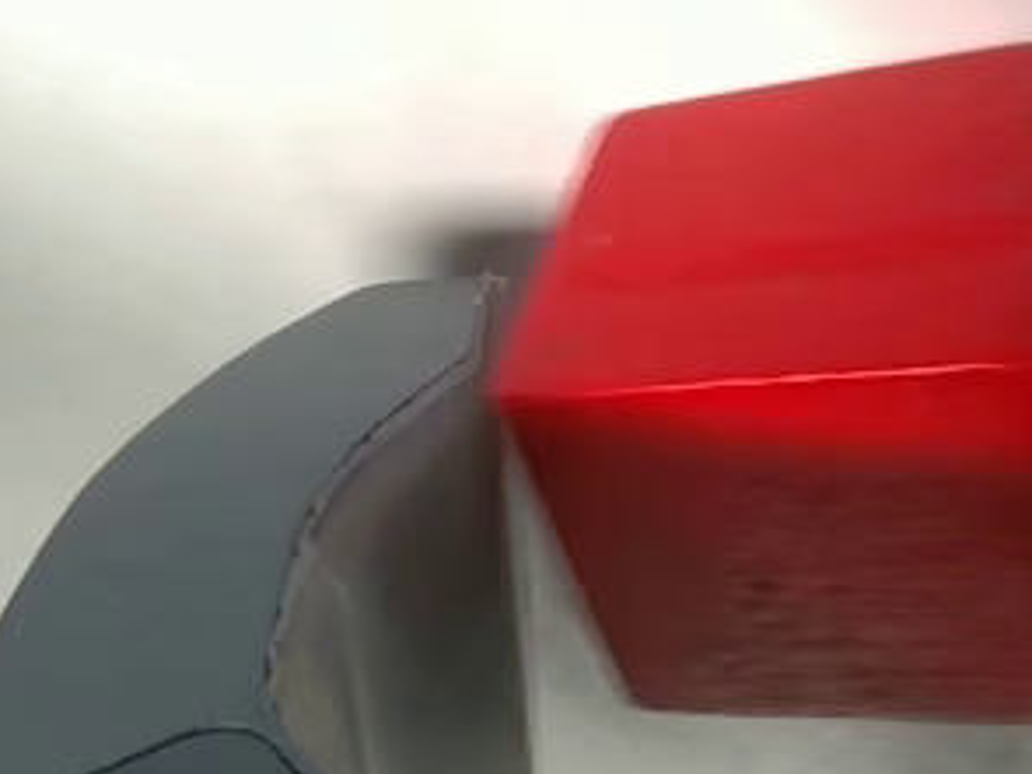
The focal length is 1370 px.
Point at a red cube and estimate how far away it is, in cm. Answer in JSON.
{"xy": [785, 390], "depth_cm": 9.4}
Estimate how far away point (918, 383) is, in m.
0.091
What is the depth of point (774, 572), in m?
0.105
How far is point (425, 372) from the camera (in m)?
0.103
